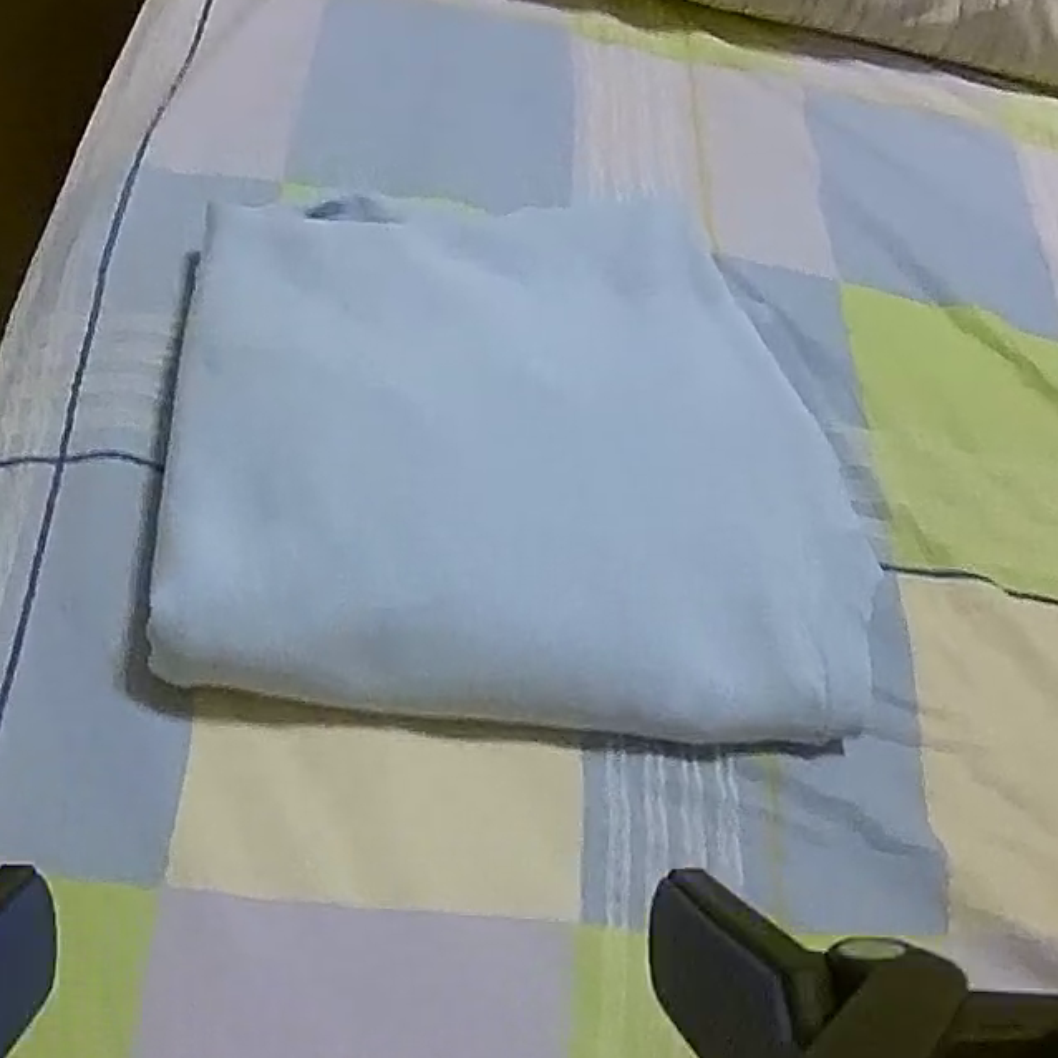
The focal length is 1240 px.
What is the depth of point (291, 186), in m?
0.602
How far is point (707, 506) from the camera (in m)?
0.501
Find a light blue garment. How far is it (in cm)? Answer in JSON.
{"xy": [475, 468], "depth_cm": 48.9}
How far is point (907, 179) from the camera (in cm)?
65.9
